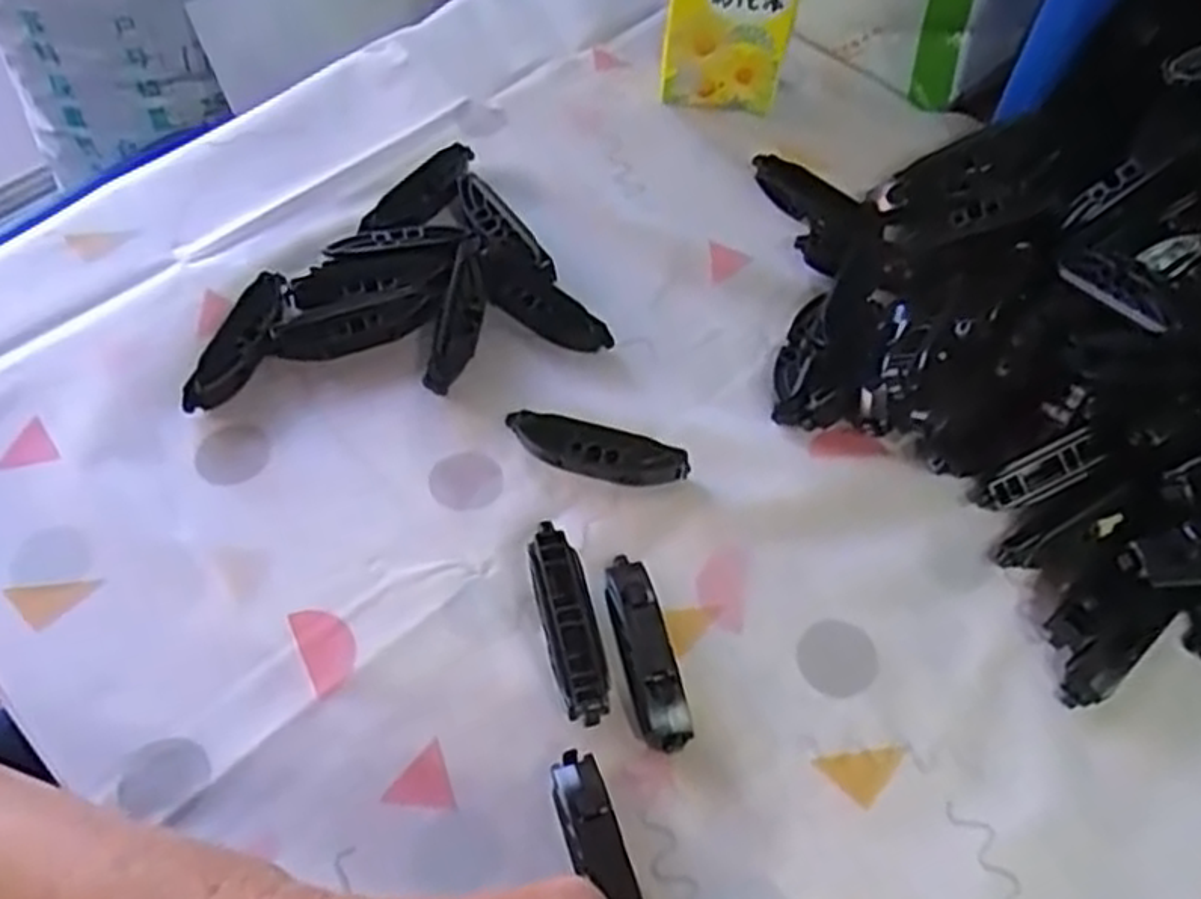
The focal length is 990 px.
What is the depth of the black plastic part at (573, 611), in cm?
38.8
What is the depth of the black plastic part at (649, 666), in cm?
38.6
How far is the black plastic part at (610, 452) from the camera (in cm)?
43.5
